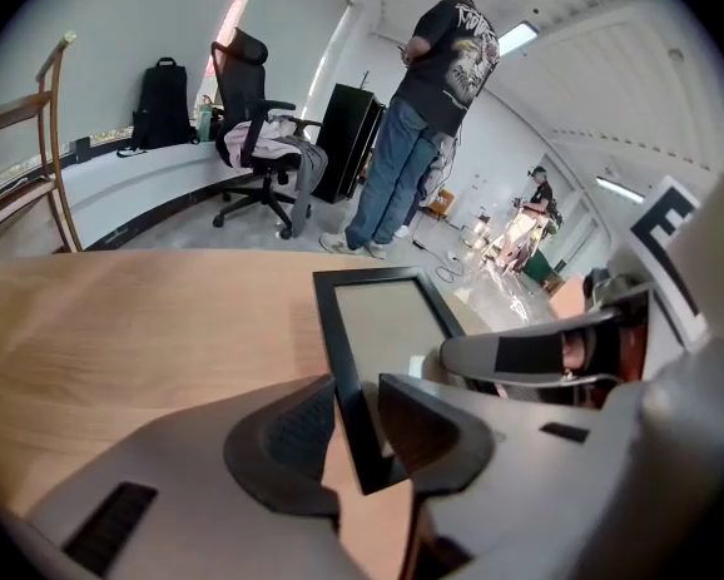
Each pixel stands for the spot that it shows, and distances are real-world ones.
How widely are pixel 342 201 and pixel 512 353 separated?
219.2 cm

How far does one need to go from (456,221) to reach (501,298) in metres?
2.662

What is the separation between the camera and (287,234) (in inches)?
42.08

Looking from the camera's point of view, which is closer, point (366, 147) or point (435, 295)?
point (435, 295)

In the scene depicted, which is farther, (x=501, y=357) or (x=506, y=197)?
(x=506, y=197)

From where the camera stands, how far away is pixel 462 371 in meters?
0.097

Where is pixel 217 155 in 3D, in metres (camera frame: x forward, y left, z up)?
(0.927, 0.983, 0.909)

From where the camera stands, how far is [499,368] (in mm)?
80

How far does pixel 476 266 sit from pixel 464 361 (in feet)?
8.799

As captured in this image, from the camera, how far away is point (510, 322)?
1.586m

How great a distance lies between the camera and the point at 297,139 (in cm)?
95.6

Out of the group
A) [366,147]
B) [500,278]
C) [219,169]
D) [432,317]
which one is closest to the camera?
[432,317]

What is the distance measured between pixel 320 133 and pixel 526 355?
2.042 metres

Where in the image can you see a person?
[427,98]

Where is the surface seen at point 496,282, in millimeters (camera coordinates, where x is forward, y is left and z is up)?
(2224, -1783, 89)

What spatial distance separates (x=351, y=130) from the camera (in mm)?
1362

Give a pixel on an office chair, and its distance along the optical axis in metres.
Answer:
[257, 125], 0.620 metres

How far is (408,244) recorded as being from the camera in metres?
1.830

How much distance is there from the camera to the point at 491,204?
357.3cm
